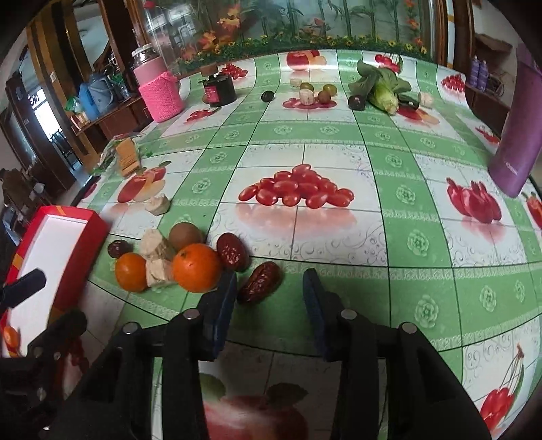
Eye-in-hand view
Query: How far is the green-and-white fruit-print tablecloth at <339, 141> away from the wrinkled red date at <260, 282> in cm? Tell me briefly.
Result: I get 17.7 cm.
Query: Which of the green-and-white fruit-print tablecloth at <339, 141> and the wrinkled red date at <260, 282> is at the front, depth-wise? Tell me briefly.
Result: the wrinkled red date
Query: For my lab report, what is the width of the wrinkled red date at <260, 282> in cm? Tell me briefly.
Result: Maybe 1.7 cm.
